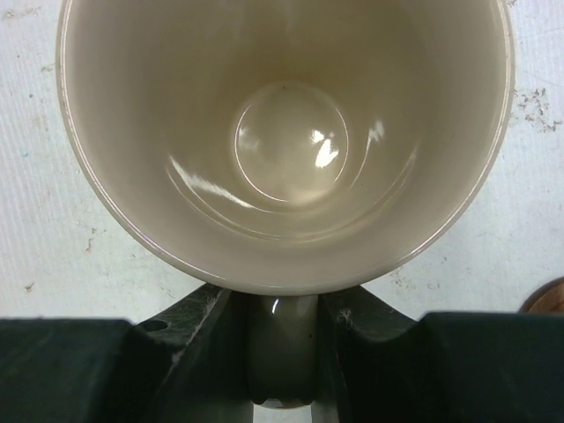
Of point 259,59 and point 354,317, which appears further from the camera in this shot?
point 259,59

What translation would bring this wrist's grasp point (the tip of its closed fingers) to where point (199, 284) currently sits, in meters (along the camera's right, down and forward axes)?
(-0.049, 0.025, 0.077)

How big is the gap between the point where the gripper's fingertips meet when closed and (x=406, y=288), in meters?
0.109

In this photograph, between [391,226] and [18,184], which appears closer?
[391,226]

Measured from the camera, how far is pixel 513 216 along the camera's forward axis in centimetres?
22.2

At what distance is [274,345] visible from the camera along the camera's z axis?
107 mm

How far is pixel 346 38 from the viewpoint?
12.9 centimetres

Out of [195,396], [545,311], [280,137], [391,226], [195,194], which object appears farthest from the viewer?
[545,311]

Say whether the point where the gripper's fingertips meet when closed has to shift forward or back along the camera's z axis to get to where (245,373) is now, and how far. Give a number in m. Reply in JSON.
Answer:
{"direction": "back", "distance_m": 0.039}

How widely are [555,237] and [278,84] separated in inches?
7.41

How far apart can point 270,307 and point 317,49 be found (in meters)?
0.096

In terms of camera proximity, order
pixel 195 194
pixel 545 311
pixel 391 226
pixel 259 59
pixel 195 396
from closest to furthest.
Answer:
pixel 195 396, pixel 391 226, pixel 195 194, pixel 259 59, pixel 545 311

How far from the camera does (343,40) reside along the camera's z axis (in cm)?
13.1

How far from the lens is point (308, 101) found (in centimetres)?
16.9

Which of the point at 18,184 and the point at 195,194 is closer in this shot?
the point at 195,194

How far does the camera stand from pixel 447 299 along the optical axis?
22.4 cm

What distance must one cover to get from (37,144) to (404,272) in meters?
0.226

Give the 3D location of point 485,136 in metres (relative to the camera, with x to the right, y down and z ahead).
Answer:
(0.046, -0.017, 0.085)

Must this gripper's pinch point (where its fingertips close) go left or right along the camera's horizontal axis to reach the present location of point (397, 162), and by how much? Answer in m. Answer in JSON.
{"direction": "right", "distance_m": 0.037}

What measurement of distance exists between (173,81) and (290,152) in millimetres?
69

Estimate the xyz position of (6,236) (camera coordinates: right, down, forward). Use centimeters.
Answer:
(-16.1, 1.5, 22.5)

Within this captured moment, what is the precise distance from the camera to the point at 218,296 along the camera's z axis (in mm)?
94

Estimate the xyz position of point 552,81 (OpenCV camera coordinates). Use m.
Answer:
(0.160, -0.077, 0.219)

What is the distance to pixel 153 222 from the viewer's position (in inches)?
3.38

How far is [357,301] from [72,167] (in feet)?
0.648

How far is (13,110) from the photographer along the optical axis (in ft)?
0.727
